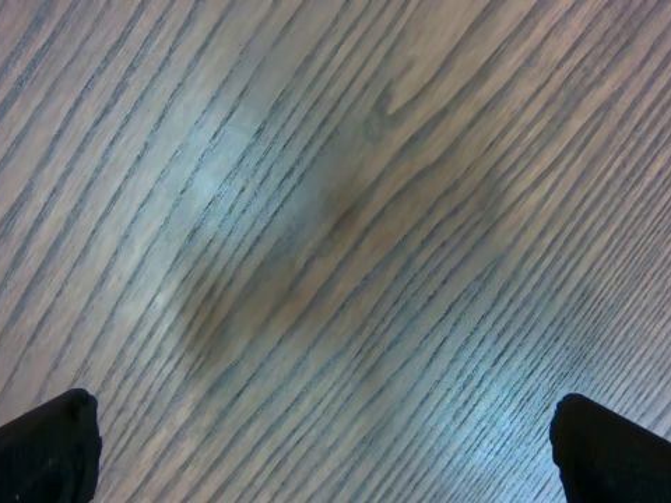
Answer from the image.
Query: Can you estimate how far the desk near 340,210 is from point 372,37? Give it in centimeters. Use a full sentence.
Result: The desk near 340,210 lies at a distance from point 372,37 of about 6.3 cm.
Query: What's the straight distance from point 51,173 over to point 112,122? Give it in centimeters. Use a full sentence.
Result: As the crow flies, point 51,173 to point 112,122 is 2.9 cm.
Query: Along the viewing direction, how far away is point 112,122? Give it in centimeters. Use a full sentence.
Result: Along the camera's viewing axis, point 112,122 is 16.1 cm out.
